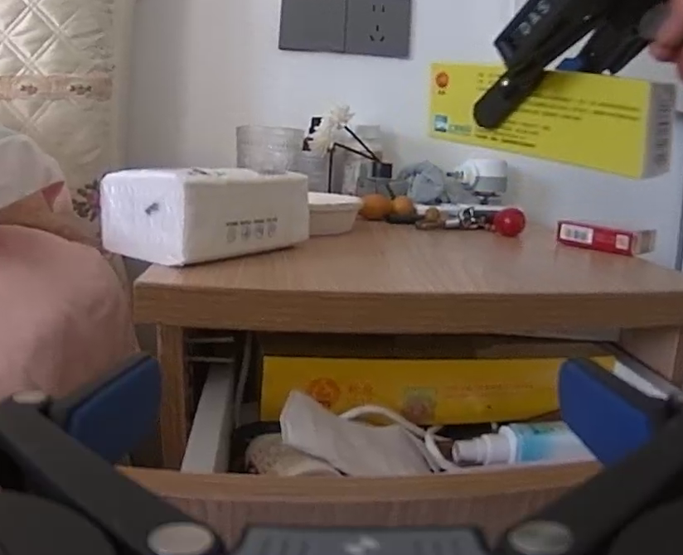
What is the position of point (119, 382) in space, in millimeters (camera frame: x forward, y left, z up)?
(121, 46, -22)

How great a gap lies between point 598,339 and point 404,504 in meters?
0.34

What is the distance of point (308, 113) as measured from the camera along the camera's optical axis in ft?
2.52

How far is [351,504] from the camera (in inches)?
7.46

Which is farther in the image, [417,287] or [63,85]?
[63,85]

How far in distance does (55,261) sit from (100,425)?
17.47 inches

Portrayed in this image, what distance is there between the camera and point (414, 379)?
1.357 ft

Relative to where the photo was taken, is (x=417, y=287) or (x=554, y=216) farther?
(x=554, y=216)

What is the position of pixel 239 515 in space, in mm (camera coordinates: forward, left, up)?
(184, 32, -76)

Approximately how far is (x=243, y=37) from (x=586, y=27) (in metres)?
0.56

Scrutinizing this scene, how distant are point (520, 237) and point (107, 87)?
0.47 metres

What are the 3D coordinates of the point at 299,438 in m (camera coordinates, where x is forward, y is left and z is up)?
(0.348, 0.025, -0.094)

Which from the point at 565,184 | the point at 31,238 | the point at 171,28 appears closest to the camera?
the point at 31,238

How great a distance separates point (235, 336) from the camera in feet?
1.35

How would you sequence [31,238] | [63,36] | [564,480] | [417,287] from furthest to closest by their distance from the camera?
[63,36] > [31,238] > [417,287] > [564,480]

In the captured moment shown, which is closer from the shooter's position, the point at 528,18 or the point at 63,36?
the point at 528,18

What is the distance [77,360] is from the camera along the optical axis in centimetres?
44.0

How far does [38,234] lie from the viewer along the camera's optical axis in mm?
530

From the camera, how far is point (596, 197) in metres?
0.84

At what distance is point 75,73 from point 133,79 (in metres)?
0.14

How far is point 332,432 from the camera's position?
366mm

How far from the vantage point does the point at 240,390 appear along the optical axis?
41.2 centimetres

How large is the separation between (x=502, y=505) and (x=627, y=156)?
193 millimetres
